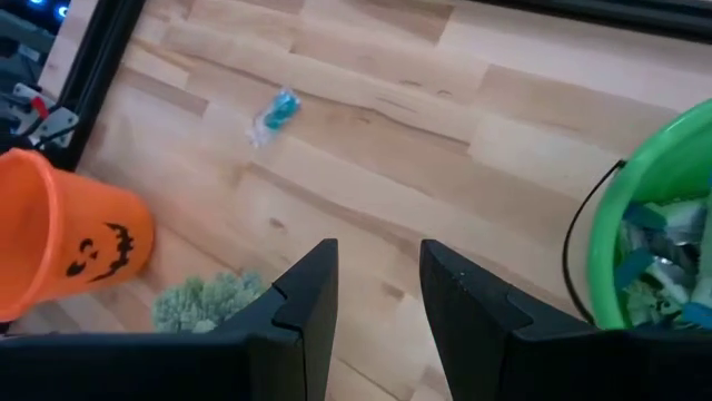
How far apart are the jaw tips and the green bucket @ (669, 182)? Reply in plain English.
Distance from the claw tips to the green bucket is estimated at 8.6 inches.

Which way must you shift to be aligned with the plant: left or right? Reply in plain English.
With respect to the fingers, the plant is located on the left.

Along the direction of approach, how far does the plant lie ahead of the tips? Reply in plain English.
Looking down the gripper's axis, the fingertips are behind the plant by 5.2 inches.

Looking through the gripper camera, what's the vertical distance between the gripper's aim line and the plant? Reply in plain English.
In the tool frame, the up-or-down offset from the tool line to the plant is 4.6 inches down.

